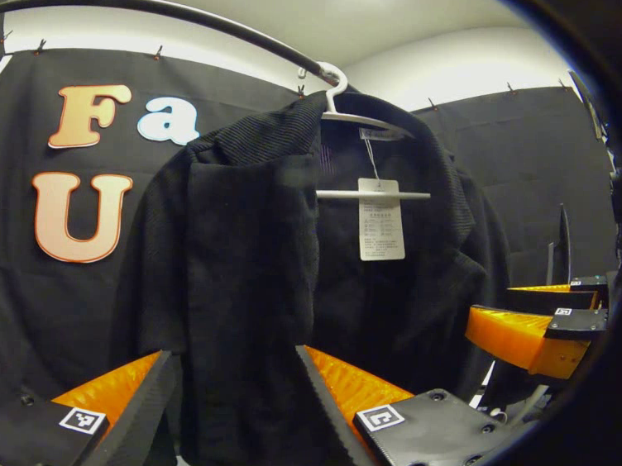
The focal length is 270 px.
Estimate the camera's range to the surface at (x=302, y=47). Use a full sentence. The z-distance from the camera to the surface at (x=302, y=47) is 1.674 m.
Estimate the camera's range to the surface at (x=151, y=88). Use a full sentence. The z-distance from the camera to the surface at (x=151, y=88) is 0.605 m.
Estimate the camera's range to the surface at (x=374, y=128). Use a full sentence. The z-distance from the camera to the surface at (x=374, y=128) is 0.254 m.
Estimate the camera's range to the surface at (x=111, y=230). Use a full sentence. The z-distance from the camera to the surface at (x=111, y=230) is 0.529 m.
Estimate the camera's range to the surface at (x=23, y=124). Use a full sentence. The z-distance from the camera to the surface at (x=23, y=124) is 0.333 m.
